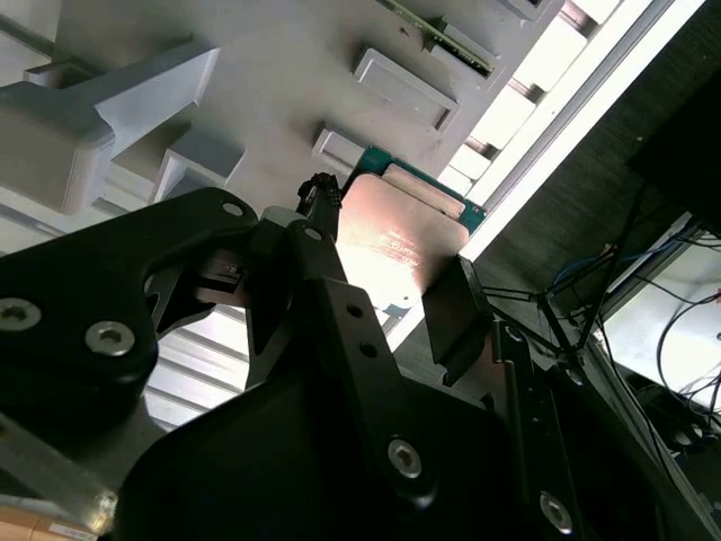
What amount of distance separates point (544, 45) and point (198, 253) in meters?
0.224

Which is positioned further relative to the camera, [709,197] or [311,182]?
[709,197]

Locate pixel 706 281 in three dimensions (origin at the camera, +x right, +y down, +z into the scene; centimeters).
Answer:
(92.5, 3.8, 117.2)

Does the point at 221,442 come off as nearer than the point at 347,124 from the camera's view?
Yes

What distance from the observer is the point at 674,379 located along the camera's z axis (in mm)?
1390

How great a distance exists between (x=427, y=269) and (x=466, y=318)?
0.028 metres

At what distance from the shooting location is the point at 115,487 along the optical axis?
0.191ft

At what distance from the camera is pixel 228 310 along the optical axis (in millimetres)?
340

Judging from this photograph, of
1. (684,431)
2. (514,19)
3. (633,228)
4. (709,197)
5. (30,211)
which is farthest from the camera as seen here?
(684,431)

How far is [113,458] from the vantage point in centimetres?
6.1

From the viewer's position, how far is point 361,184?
0.447 feet

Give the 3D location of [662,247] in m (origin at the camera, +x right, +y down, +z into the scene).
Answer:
(0.675, -0.043, 0.982)

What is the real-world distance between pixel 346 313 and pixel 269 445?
0.097ft

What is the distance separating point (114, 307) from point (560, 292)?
1344 mm

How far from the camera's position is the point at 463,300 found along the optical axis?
138mm

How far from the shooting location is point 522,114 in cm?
25.6

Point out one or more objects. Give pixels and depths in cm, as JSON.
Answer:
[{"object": "fixture tray", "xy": [282, 67], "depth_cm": 23.8}, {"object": "cpu", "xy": [398, 234], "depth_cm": 14.7}]

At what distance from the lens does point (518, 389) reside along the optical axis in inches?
3.70
